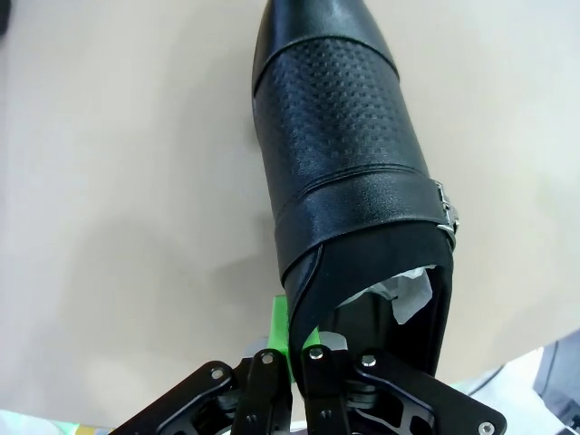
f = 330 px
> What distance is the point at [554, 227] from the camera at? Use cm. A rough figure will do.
Approx. 26 cm
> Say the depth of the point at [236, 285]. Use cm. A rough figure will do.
Approx. 24 cm
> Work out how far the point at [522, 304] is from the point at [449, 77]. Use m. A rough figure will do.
Approx. 0.24 m
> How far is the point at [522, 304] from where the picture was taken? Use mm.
Approx. 278 mm
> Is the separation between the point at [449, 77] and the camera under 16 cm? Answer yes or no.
No
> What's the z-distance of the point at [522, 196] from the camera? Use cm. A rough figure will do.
Approx. 25 cm
